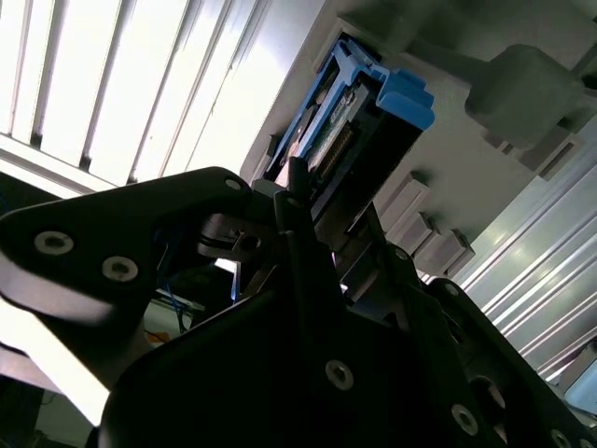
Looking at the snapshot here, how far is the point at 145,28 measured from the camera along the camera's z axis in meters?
0.25

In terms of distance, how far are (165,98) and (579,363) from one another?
46.8 cm

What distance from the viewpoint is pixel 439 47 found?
0.24m

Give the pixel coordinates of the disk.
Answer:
[369,117]

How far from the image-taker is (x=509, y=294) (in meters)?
0.36

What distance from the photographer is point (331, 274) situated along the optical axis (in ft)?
0.30

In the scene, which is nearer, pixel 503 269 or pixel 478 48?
pixel 478 48

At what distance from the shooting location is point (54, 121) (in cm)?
28.8

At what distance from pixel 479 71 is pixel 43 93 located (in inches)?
11.75

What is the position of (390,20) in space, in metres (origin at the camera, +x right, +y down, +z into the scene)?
(0.060, -0.131, 0.237)

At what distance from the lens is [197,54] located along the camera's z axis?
0.26 meters

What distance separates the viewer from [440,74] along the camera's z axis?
25.3 centimetres

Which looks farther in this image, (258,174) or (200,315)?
(200,315)

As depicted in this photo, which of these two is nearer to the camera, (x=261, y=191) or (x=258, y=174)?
(x=261, y=191)

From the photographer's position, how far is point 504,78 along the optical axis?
5.00 inches

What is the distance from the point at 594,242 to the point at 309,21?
1.020 ft

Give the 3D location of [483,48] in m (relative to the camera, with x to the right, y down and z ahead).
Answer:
(0.124, -0.116, 0.244)

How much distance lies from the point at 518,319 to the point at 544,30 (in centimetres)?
27.3
